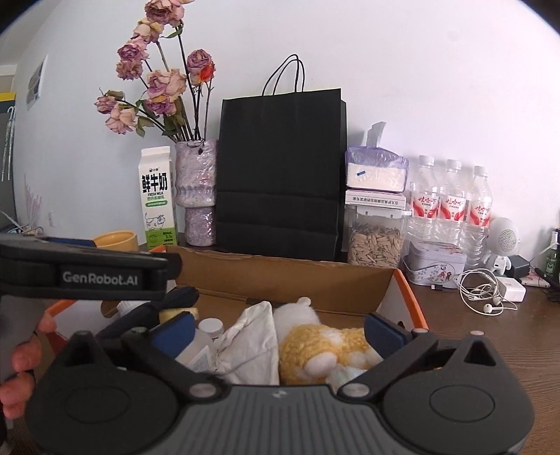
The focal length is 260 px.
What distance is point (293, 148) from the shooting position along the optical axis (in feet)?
1.472

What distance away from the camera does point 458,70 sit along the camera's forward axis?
36.0 centimetres

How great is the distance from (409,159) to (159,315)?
0.521 meters

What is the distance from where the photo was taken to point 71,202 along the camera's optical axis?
956 mm

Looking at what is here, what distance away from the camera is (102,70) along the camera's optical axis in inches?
26.39

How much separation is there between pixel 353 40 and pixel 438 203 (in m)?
0.403

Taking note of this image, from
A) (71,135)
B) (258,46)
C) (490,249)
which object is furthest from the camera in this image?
(71,135)

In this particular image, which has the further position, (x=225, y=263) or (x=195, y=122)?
(x=195, y=122)

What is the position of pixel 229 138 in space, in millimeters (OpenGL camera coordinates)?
(-104, 232, -487)

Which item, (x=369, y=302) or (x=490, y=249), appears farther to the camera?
(x=490, y=249)

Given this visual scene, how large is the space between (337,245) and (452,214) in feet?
0.808

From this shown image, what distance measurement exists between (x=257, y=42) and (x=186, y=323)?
665mm

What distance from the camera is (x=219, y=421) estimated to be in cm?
4.4

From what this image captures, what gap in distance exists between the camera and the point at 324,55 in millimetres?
453

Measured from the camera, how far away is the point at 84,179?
2.847ft

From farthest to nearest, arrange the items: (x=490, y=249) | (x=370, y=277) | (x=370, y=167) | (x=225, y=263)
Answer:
(x=490, y=249) → (x=370, y=167) → (x=225, y=263) → (x=370, y=277)

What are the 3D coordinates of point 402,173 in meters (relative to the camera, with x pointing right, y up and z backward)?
(0.198, 0.130, -0.378)

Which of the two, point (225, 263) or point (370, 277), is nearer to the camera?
point (370, 277)

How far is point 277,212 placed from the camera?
1.621ft

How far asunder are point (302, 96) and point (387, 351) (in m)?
0.454

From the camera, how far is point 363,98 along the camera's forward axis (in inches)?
18.22

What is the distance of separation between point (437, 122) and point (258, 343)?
538 mm

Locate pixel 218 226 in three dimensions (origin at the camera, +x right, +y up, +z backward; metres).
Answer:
(-0.134, 0.057, -0.552)
